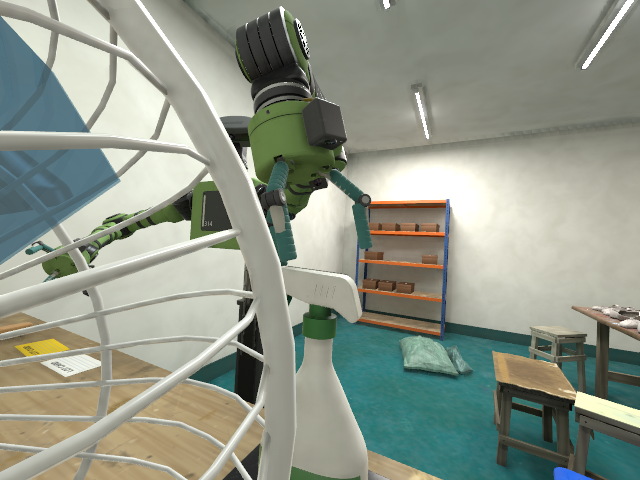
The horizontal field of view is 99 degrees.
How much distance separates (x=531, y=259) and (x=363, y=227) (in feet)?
13.468

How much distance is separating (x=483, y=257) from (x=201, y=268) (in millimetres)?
3494

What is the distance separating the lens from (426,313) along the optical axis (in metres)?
3.947

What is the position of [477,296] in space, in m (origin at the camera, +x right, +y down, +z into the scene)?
(2.130, 0.764, 3.671)

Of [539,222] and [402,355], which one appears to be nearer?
[402,355]

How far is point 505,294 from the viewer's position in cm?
353.2

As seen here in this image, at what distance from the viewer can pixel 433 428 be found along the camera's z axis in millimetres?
1713

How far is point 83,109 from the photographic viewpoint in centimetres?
136.2

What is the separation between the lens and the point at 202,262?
6.691ft

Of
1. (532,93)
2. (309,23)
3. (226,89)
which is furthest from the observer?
(532,93)

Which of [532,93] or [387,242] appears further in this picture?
[387,242]

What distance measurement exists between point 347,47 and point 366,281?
282.9 cm

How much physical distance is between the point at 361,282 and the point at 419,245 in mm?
1075

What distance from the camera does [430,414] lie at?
6.099 feet

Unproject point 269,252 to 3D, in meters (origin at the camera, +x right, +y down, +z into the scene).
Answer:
(-0.012, 0.003, 0.063)

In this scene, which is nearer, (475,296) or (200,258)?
(200,258)

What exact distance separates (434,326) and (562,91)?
114.87 inches

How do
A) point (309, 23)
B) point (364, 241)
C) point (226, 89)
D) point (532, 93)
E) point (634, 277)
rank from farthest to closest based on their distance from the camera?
point (634, 277) → point (532, 93) → point (226, 89) → point (309, 23) → point (364, 241)

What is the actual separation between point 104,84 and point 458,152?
12.983 ft

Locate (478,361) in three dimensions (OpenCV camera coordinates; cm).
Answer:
(165.1, 126.5, 282.7)

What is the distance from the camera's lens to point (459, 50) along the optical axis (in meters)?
2.127

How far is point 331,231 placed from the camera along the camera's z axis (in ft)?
13.509

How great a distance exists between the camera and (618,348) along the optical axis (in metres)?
3.041
